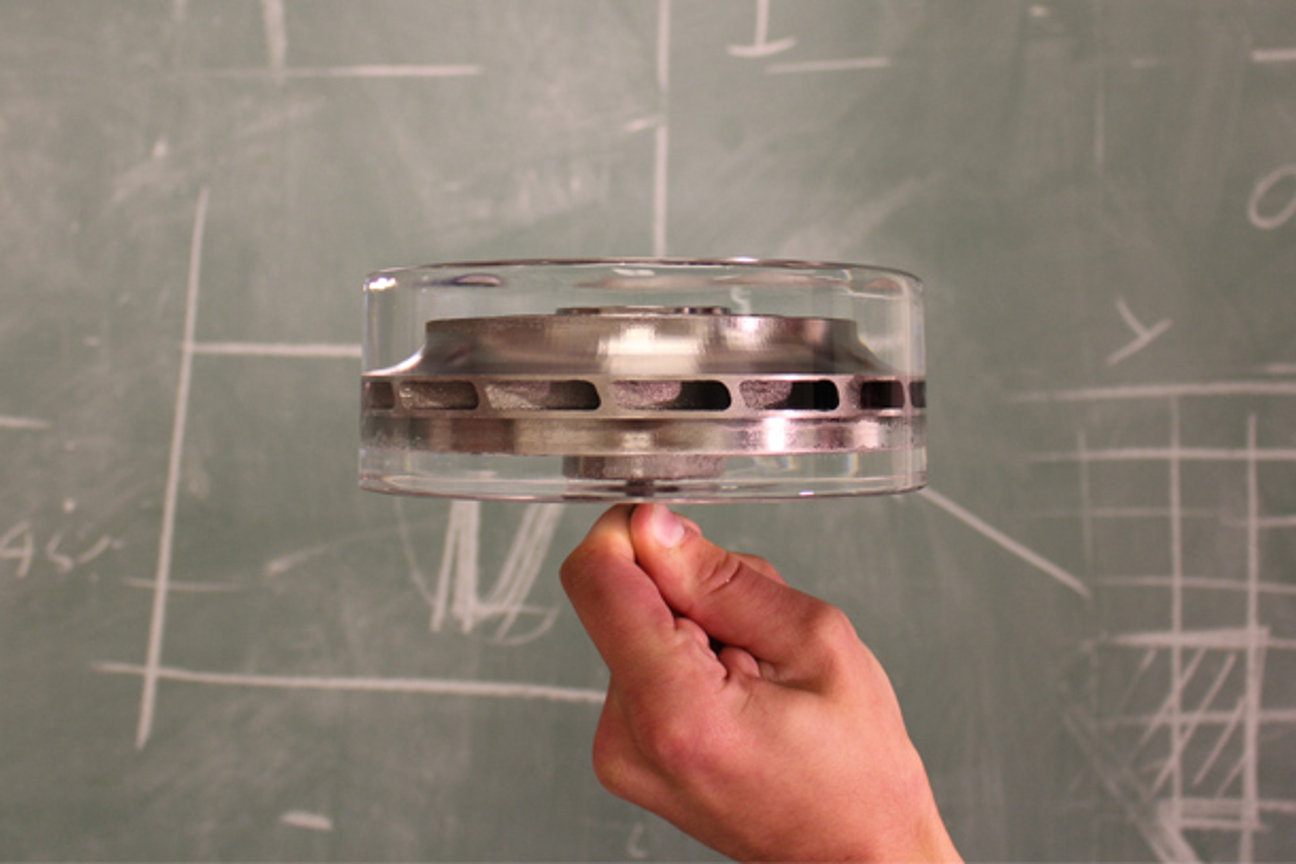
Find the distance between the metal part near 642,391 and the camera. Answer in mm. Looks like 458 mm.
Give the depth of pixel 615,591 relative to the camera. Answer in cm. Its depth is about 53.7 cm.
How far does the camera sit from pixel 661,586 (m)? Close to 0.557 m.
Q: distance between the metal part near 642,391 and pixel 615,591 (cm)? The distance is about 10.8 cm.
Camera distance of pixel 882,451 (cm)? I'd estimate 49.7 cm.
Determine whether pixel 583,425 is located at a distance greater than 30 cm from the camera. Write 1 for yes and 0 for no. 1
